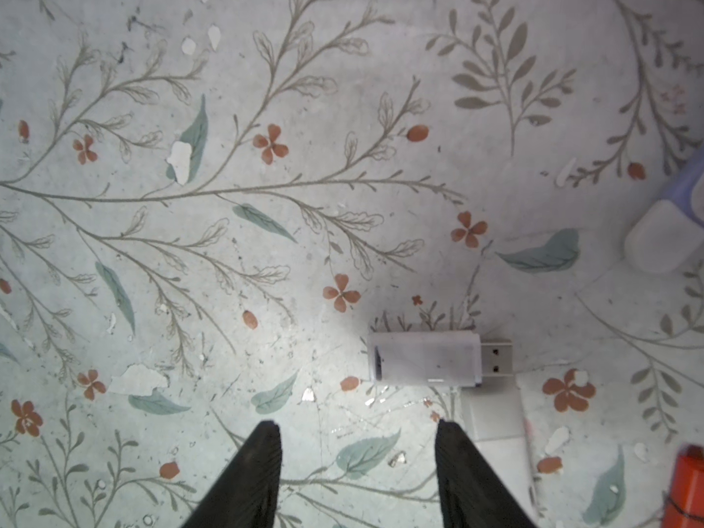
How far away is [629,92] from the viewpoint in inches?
4.22

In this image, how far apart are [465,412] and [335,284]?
7.1 cm

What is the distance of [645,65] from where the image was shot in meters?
0.105

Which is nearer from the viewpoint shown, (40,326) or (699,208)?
(699,208)

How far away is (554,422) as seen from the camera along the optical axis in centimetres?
12.6

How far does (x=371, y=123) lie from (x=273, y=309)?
81 mm

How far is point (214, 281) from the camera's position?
14.4 centimetres

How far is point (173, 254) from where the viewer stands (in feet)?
0.479

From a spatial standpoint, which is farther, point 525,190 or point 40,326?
point 40,326

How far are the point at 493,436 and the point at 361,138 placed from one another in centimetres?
12.1

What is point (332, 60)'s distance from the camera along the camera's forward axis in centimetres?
12.3

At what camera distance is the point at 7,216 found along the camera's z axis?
0.159 meters

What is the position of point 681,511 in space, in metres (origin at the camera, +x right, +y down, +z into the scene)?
(0.117, 0.081, 0.116)

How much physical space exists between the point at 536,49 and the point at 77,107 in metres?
0.188

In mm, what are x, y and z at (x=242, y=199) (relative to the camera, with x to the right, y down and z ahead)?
(-46, -25, 137)

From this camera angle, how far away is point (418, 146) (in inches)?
4.80

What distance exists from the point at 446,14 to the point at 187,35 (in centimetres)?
10.2

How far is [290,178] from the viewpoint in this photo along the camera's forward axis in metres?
0.132

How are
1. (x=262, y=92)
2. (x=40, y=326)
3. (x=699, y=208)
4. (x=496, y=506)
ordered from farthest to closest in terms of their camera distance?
(x=40, y=326)
(x=262, y=92)
(x=699, y=208)
(x=496, y=506)

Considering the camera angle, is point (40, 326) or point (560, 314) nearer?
point (560, 314)

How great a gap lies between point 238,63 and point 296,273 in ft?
0.267

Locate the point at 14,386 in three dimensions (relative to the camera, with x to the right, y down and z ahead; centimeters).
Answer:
(-17.2, 5.8, 17.2)

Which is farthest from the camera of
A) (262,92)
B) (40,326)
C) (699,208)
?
(40,326)
